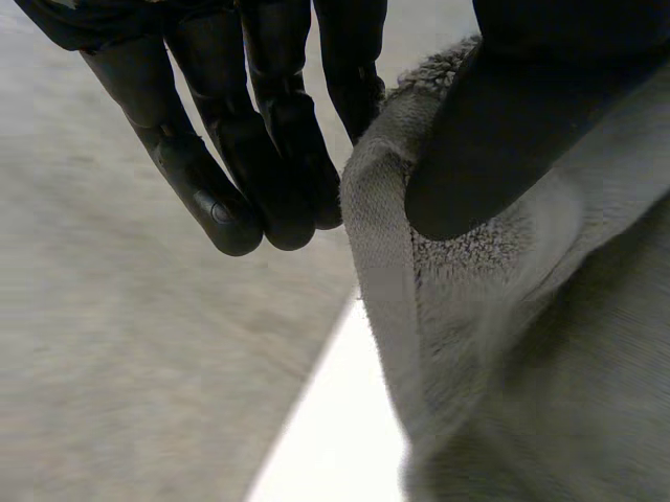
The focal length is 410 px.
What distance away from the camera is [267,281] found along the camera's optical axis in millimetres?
599

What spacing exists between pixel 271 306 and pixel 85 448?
27.9 centimetres

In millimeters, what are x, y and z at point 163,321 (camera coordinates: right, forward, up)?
(-224, 534, -88)

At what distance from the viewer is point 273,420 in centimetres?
58.1

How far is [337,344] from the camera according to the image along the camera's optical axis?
1.948ft

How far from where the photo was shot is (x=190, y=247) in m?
0.559

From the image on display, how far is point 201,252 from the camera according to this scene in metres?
0.564

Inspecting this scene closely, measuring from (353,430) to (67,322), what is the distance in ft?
1.183

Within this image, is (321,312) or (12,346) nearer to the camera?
(12,346)

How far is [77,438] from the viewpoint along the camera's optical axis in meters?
0.479

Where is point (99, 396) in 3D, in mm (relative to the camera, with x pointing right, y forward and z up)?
(-286, 494, -173)

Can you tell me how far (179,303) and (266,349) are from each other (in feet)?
0.447

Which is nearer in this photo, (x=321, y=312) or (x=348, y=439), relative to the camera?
(x=348, y=439)

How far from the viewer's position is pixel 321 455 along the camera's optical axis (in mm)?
455

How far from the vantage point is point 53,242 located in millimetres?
493

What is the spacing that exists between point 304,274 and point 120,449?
1.064 feet

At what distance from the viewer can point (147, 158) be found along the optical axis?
54.8cm

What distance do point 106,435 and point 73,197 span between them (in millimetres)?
295

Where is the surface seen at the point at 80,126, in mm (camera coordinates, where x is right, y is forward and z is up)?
(-326, 518, 164)

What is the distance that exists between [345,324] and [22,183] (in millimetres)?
451
